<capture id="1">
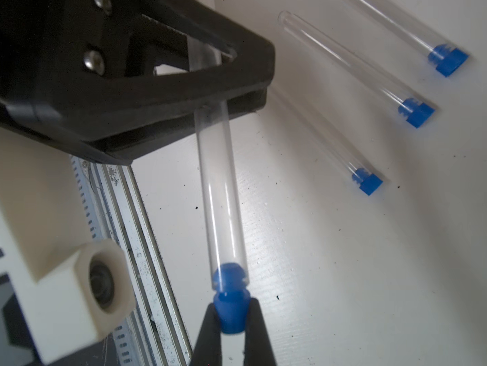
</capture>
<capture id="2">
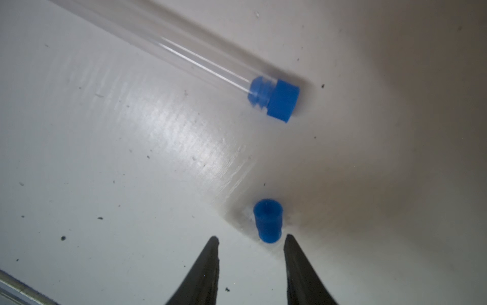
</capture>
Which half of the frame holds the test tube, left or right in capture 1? right
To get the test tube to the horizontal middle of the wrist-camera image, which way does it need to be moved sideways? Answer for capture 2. right
